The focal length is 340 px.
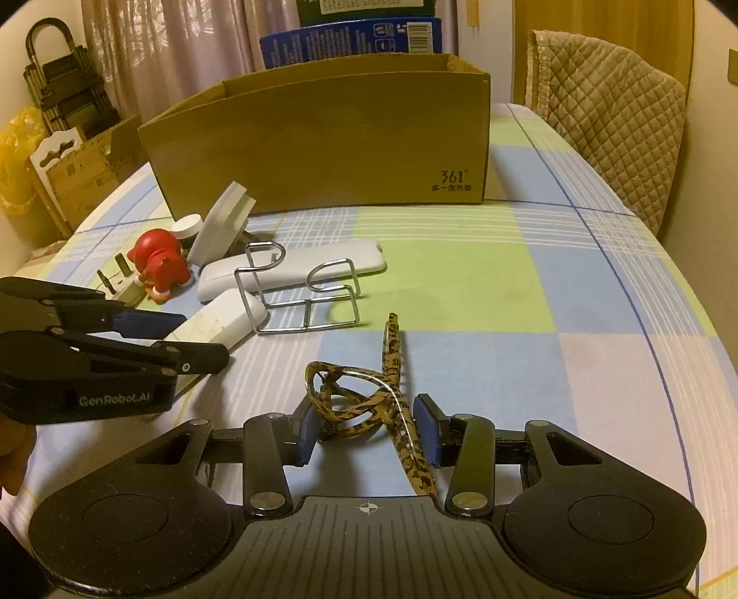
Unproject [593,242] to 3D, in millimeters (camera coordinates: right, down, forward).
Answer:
(202, -68, 256)

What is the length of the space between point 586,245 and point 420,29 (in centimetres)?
38.2

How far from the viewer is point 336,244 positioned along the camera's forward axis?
0.858 ft

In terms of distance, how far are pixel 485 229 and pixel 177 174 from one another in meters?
0.303

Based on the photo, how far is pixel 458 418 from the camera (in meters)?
0.097

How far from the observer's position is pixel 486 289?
0.747 ft

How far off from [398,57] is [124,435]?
499 millimetres

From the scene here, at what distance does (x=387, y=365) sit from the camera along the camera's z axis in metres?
0.149

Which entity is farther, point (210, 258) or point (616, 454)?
point (210, 258)

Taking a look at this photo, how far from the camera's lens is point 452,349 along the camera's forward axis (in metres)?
0.197

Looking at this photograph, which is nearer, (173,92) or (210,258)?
(210,258)

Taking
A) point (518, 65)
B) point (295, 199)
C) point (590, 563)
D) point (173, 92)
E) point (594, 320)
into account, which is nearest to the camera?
point (590, 563)

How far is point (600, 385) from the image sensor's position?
165 millimetres

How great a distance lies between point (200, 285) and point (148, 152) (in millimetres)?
178

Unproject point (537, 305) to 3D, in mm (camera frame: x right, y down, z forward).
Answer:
(114, -9, 213)

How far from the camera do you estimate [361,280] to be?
0.245 metres

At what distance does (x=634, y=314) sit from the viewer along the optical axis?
196mm

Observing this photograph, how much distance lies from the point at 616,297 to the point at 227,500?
0.280m

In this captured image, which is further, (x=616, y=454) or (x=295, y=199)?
(x=295, y=199)

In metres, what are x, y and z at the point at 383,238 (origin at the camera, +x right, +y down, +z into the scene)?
(0.013, -0.065, 0.279)

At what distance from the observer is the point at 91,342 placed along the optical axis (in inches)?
4.49

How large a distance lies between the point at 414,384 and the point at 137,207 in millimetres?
478

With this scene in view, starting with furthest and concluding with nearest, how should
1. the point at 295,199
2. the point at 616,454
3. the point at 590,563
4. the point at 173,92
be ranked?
the point at 173,92, the point at 295,199, the point at 616,454, the point at 590,563
